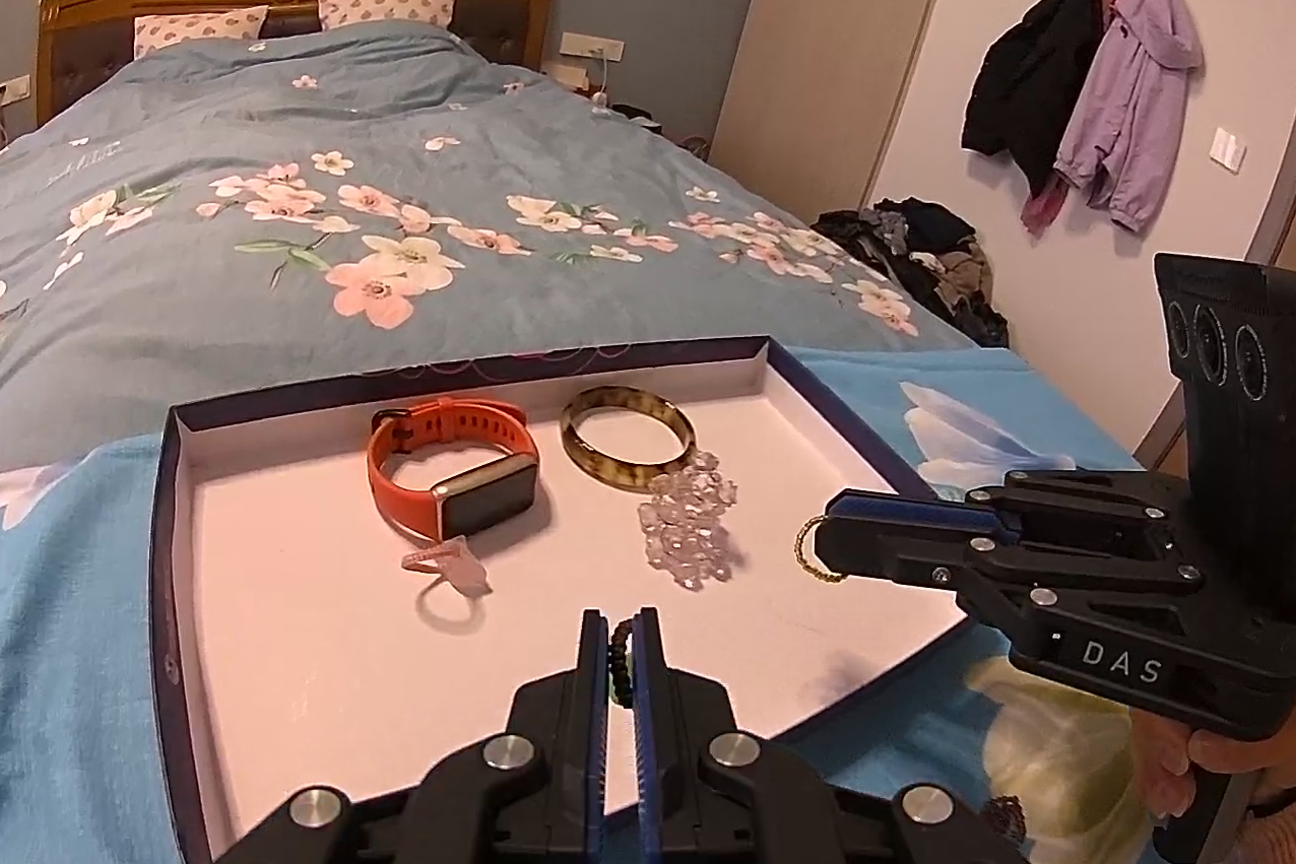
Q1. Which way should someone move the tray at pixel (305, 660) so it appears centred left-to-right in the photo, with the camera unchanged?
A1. Right.

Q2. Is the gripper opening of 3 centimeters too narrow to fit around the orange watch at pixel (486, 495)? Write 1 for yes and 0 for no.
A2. 1

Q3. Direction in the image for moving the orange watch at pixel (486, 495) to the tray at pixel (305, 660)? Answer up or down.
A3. Down.

